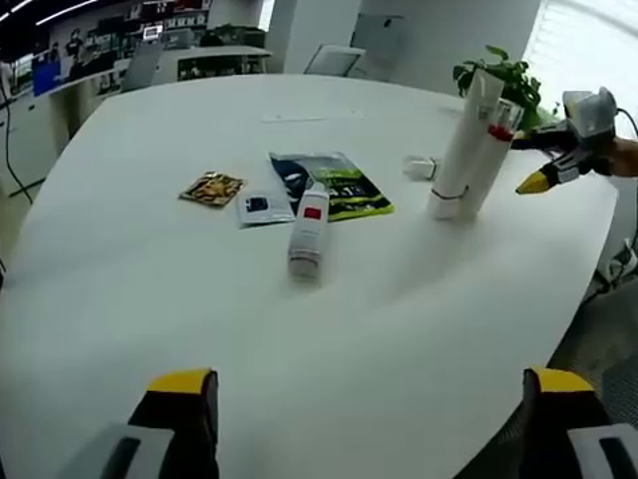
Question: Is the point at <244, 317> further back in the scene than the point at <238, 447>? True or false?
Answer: True

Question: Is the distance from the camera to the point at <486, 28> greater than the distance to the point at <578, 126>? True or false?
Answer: True

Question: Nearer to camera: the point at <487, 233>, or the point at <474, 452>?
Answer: The point at <474, 452>

